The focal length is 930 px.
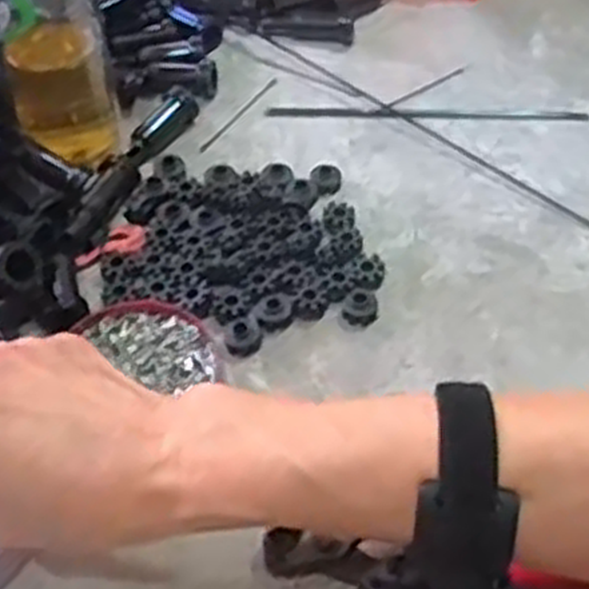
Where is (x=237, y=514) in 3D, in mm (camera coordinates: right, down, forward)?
(-19, 76, 338)

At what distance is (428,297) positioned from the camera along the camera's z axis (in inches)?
20.17

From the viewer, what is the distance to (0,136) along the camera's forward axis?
20.50 inches

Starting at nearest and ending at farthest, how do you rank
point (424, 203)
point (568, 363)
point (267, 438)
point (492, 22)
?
point (267, 438)
point (568, 363)
point (424, 203)
point (492, 22)

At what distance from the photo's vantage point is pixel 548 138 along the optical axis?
0.60m

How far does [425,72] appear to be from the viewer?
0.65m

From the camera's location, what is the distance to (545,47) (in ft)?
2.15

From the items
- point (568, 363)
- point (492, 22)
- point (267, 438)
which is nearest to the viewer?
point (267, 438)

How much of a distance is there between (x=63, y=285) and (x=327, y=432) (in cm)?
20.7

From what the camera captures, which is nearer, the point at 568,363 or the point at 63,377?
the point at 63,377

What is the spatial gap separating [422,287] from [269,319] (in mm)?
89

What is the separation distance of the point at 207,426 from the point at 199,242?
19.2 cm

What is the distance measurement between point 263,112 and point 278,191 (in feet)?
0.28

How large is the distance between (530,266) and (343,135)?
151mm

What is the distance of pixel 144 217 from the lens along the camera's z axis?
0.54m

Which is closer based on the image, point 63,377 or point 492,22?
point 63,377

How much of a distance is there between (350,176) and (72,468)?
0.952ft

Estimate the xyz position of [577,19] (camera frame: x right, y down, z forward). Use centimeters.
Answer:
(21.4, -20.8, 67.6)

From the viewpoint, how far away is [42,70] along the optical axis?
54.1 centimetres

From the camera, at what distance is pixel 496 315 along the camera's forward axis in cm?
50.2

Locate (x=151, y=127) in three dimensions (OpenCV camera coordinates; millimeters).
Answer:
(-88, -103, 577)

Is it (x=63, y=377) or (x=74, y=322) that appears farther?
(x=74, y=322)

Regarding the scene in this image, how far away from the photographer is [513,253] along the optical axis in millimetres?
533
